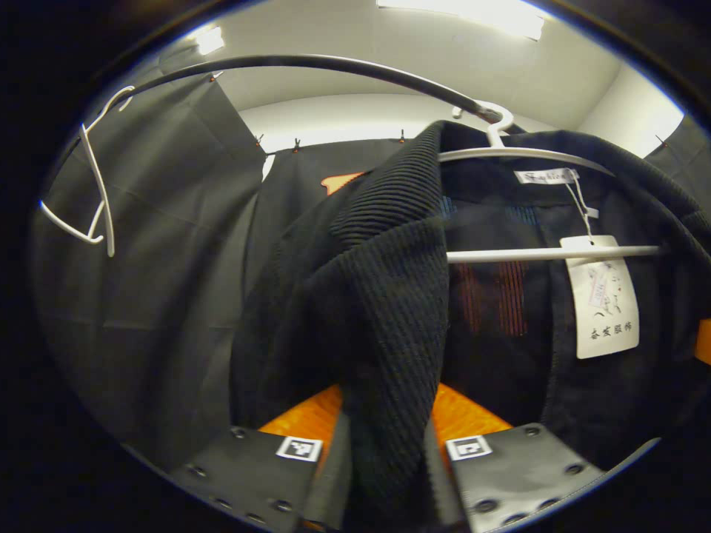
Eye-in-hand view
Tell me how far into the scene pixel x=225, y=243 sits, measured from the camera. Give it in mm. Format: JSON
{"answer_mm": 847}
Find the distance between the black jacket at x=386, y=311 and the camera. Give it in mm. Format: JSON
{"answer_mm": 83}
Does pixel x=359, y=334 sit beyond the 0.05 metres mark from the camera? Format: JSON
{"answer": true}
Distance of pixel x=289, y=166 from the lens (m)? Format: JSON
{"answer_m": 1.084}
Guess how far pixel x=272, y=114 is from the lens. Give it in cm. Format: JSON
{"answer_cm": 144.3}
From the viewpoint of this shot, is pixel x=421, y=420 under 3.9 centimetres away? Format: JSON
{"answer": false}
